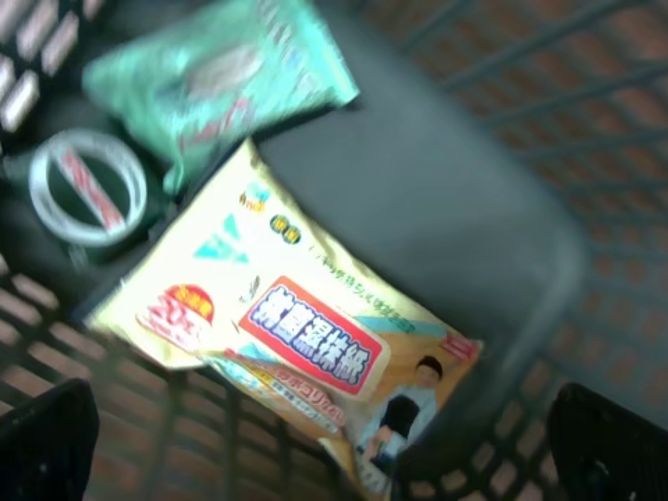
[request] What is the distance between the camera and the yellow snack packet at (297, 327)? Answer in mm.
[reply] About 264 millimetres.
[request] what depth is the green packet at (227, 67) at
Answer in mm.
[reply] About 240 millimetres.
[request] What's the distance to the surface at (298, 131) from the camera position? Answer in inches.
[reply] About 11 inches.
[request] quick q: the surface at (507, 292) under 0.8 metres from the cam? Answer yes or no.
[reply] Yes.
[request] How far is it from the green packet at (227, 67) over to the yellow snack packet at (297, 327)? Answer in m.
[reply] About 0.15 metres.
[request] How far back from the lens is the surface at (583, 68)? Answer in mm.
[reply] About 203 millimetres.
